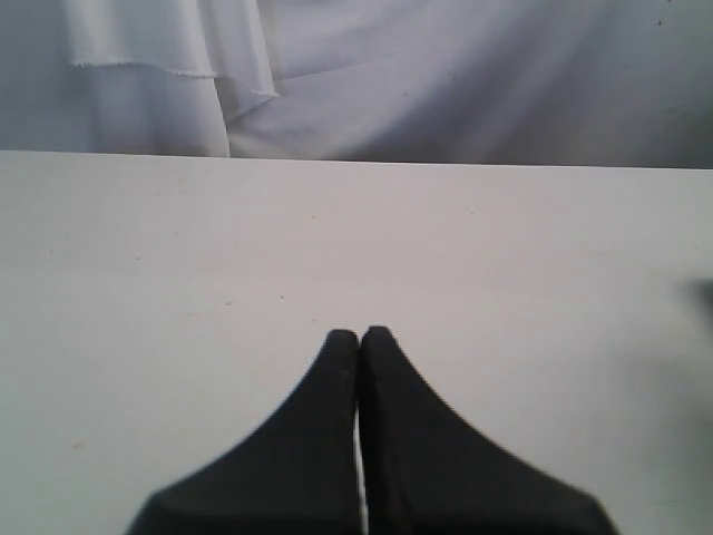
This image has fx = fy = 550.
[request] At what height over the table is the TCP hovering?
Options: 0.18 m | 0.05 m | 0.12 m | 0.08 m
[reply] 0.18 m
